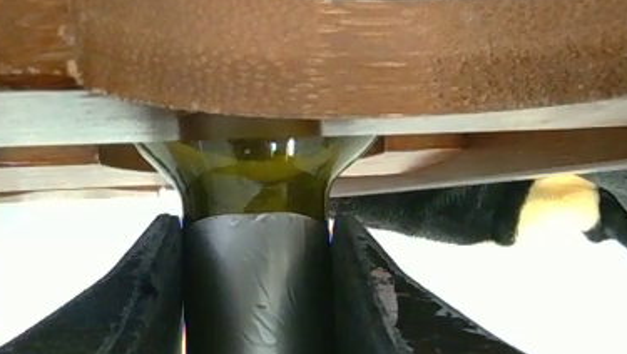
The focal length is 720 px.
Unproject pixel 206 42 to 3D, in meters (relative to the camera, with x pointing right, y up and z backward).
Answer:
(-0.012, 0.015, -0.078)

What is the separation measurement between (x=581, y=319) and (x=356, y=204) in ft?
0.430

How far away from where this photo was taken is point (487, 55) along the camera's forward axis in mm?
91

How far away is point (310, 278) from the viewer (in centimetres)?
11.9

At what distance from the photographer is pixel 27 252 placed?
30.1cm

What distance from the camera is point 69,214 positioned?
1.006 feet

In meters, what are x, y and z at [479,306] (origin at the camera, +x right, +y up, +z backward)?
(0.078, -0.062, -0.354)

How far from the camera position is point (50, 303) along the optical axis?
30.3cm

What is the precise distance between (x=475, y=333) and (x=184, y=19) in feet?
0.168

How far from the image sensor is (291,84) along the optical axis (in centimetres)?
8.5

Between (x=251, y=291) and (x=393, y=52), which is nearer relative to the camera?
(x=393, y=52)

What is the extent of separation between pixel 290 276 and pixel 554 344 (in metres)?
0.281

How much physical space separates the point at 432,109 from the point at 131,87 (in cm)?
3.9

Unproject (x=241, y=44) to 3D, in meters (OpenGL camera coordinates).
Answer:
(-0.008, 0.015, -0.081)

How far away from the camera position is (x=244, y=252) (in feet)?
0.381

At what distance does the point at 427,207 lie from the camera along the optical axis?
331 mm

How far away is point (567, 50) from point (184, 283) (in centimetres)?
6.9

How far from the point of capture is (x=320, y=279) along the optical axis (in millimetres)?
121
